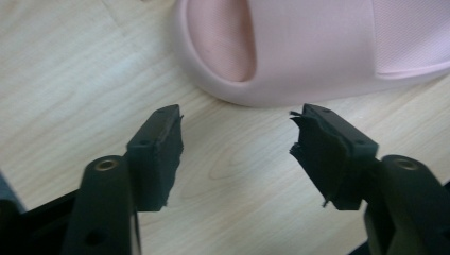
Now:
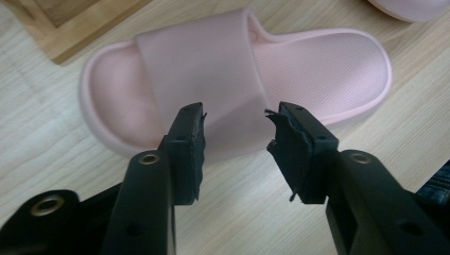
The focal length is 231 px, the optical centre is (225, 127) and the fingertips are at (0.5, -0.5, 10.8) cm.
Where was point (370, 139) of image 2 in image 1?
[441, 101]
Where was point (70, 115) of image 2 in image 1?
[150, 50]
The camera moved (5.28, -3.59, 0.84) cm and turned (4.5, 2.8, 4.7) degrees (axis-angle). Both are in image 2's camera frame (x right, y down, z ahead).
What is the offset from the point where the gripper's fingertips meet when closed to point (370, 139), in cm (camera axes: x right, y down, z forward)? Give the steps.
In image 1: (441, 101)
Lens distortion: small
Without the rotation = (441, 101) rotated by (-4.5, -2.8, -4.7) degrees = (417, 104)
Shift in x = 417 − 370 = 47 px
Pixels from centre = 417 − 225 = 192 px
Depth = (focal length × move right − pixels from centre × move ahead) ÷ shift = (231 × 5.28 − 192 × 0.84) ÷ 47 = (1219.68 − 161.28) ÷ 47 = 1058.4 ÷ 47 = 22.5 cm
Right of the camera ≈ 14.3 cm
Down from the camera ≈ 1.2 cm
Offset = (right, down, depth) − fingertips = (14.3, 1.2, 22.5) − (0.5, -0.5, 10.8) = (13.8, 1.7, 11.7) cm
Would the fingertips close on that exact spot? no
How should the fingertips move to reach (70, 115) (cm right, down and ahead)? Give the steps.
In image 1: (150, 50)
Lens distortion: small
Without the rotation = (150, 50) rotated by (-4.5, -2.8, -4.7) degrees = (134, 75)
Shift in x = 134 − 70 = 64 px
Pixels from centre = 134 − 225 = -91 px
Depth = (focal length × move right − pixels from centre × move ahead) ÷ shift = (231 × 5.28 − (-91) × 0.84) ÷ 64 = (1219.68 − (-76.44)) ÷ 64 = 1296.12 ÷ 64 = 20.3 cm
Right of the camera = (x − centre x) × depth ÷ focal length = (70 − 225) × 20.3 ÷ 231 = -13.6 cm
Down from the camera = (y − centre y) × depth ÷ focal length = (115 − 127) × 20.3 ÷ 231 = -1.1 cm
Offset = (right, down, depth) − fingertips = (-13.6, -1.1, 20.3) − (0.5, -0.5, 10.8) = (-14.1, -0.6, 9.5) cm
Would the fingertips close on that exact spot? no
